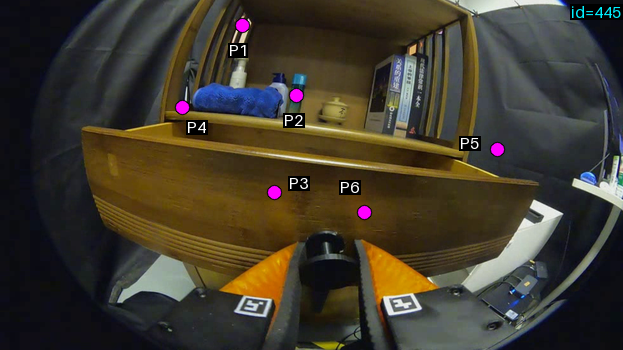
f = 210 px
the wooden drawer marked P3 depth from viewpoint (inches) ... 5
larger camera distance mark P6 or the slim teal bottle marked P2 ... slim teal bottle marked P2
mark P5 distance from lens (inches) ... 34
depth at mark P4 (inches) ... 13
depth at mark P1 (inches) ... 17
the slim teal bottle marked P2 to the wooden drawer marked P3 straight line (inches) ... 21
